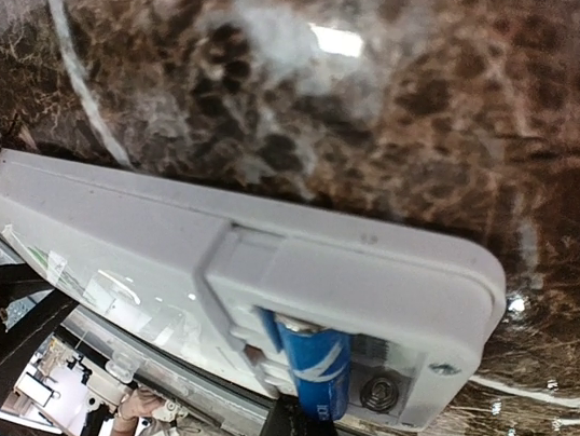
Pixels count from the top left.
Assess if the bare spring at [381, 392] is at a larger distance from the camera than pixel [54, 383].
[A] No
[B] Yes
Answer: A
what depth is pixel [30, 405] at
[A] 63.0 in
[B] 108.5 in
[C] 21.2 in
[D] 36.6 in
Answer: B
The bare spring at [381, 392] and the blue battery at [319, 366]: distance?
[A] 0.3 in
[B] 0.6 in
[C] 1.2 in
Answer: C
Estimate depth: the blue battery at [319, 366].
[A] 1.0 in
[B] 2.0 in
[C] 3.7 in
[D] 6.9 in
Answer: B
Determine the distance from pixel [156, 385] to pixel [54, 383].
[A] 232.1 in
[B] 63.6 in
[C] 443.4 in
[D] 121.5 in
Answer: D
